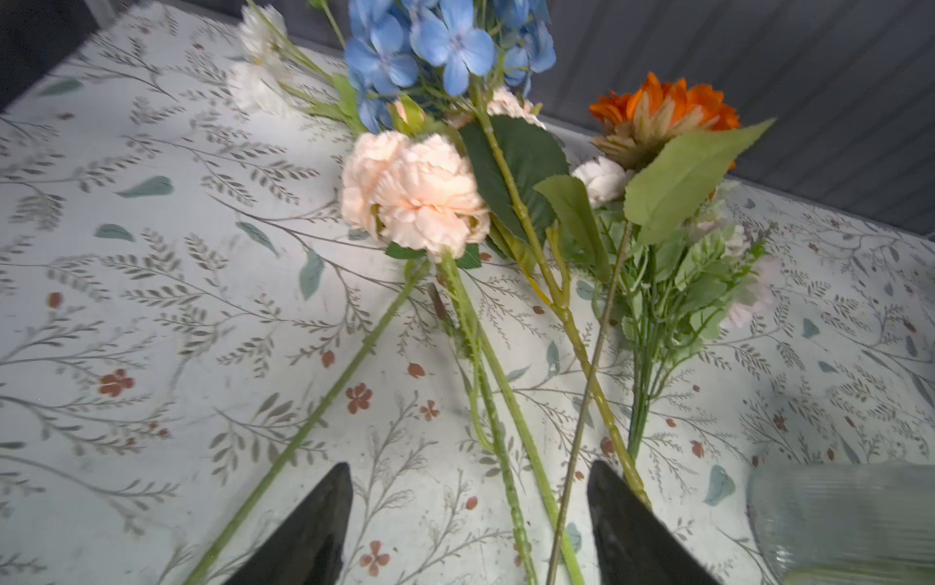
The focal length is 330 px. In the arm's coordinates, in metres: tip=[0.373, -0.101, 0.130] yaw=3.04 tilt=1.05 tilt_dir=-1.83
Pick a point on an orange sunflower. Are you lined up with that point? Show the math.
Orange sunflower: at (644, 118)
Going straight down, the gripper lands at: (417, 494)
Error right in the image ≈ 0.119 m
Error up in the image ≈ 0.196 m
Image right, in the arm's axes = (cos(yaw), sin(yaw)) = (cos(3.04), sin(3.04)) = (-0.995, 0.101)
Image up, in the arm's axes = (-sin(yaw), cos(yaw)) = (-0.101, -0.995)
Move = error right · image right + error up · image up = 0.119 · (-0.995, 0.101) + 0.196 · (-0.101, -0.995) = (-0.138, -0.183) m
Goal = tip + move = (0.373, -0.101) + (-0.138, -0.183) = (0.235, -0.284) m
Distance to move = √((-0.138)² + (-0.183)²) = 0.229 m
Lined up (within 0.02 m)? 0.229 ≥ 0.02, so no
